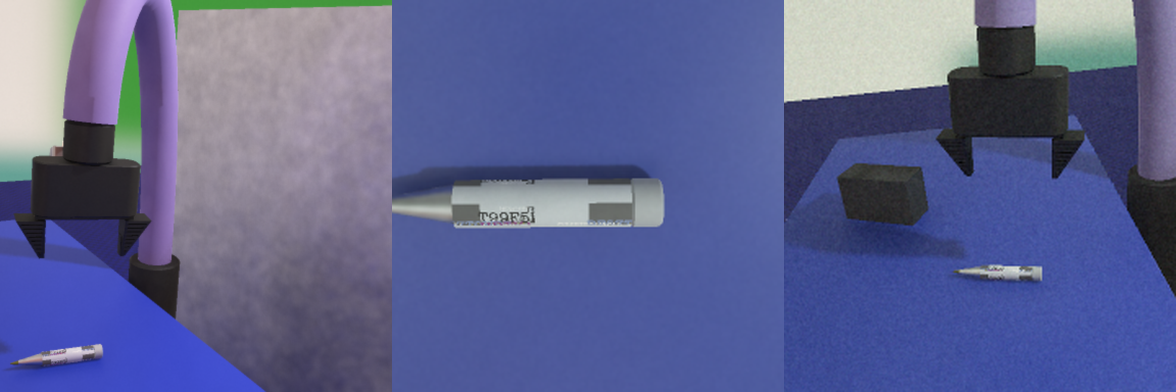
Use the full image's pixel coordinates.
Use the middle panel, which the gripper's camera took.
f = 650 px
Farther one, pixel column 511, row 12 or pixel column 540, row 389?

Pixel column 540, row 389

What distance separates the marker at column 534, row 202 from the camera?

22.4 cm

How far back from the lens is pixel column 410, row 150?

23.3 cm

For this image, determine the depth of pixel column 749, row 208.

24.5 cm

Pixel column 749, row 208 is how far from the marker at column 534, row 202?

8.0 cm

